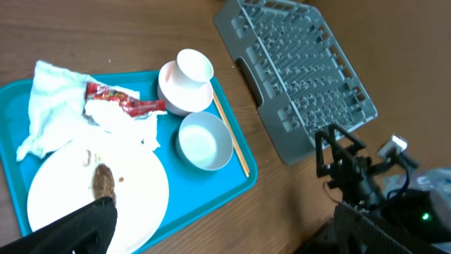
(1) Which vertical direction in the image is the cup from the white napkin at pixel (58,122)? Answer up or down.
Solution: up
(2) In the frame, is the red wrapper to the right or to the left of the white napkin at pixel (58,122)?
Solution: right
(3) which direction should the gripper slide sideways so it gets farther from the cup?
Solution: right
